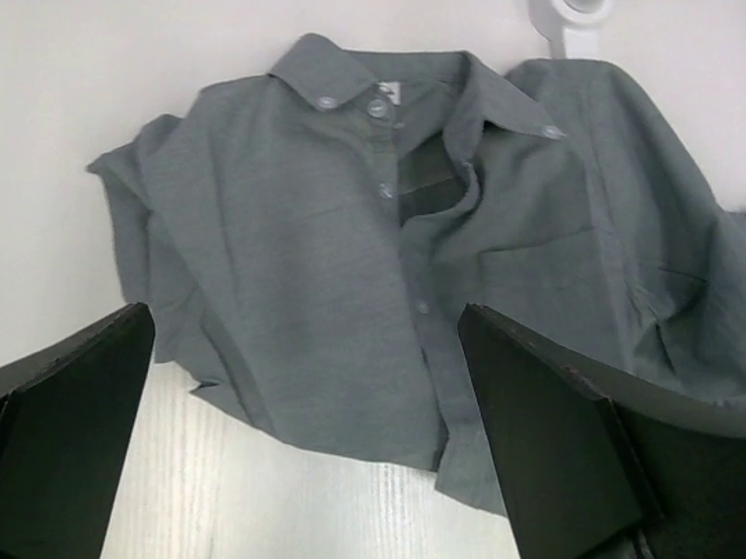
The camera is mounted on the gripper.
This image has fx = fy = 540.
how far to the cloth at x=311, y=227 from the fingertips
19.6 cm.

